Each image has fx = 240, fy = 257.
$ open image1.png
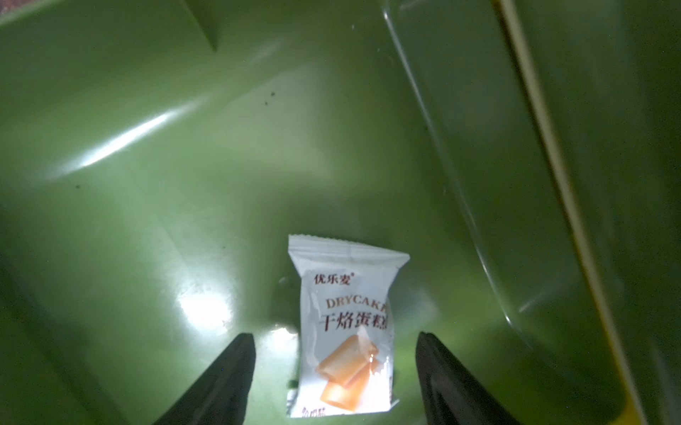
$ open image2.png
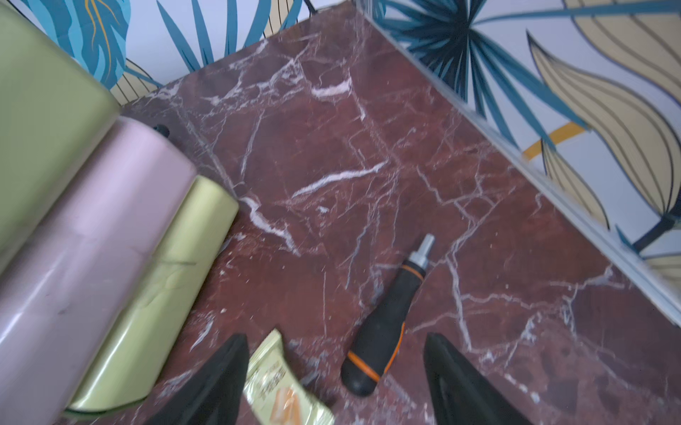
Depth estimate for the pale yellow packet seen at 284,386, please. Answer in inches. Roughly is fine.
Around 8 in.
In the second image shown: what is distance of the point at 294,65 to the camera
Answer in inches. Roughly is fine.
Around 16 in.
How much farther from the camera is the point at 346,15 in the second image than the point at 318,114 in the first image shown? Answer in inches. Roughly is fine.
13 in.
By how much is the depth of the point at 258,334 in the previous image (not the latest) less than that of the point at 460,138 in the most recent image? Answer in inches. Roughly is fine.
8 in.
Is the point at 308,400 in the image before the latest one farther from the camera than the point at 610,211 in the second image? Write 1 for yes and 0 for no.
0
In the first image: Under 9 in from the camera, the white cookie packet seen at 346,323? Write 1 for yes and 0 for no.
1
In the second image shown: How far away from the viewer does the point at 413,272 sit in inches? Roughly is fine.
Around 9 in.
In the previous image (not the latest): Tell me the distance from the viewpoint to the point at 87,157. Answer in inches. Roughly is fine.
Around 4 in.
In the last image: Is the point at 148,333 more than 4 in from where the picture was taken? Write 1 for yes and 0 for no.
1
